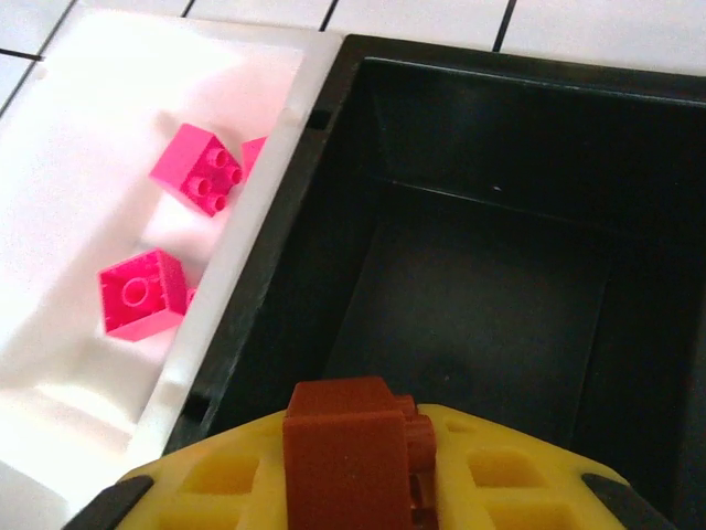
Between the orange lego at (348, 453) and the black container at (485, 298), how much farther out is the latter? -> Roughly 115 millimetres
Checking: how far is the spot at pixel (40, 28) from my camera right now? -> Roughly 309 millimetres
Estimate how far the orange lego at (348, 453) lies from the spot at pixel (40, 28) in the physical scene. -> Roughly 386 millimetres
How far from the camera would you say the spot at pixel (194, 88) is? -> Roughly 190 millimetres
What is the true 3D distance from the black container at (485, 298) to the spot at pixel (194, 88)? -> Roughly 155 millimetres
How long would a straight line from the spot at pixel (27, 262) to the spot at pixel (54, 38) be? -> Roughly 214 millimetres
Depth to the spot at pixel (27, 262), please. -> Roughly 179 millimetres
Tell me the distance between the camera and the spot at pixel (54, 38). -> Roughly 302 millimetres
